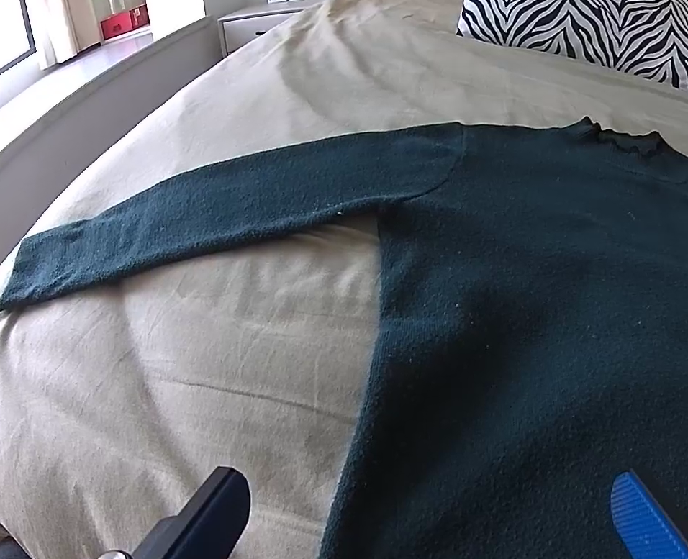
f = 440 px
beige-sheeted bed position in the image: [154, 388]
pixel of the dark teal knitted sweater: [571, 310]
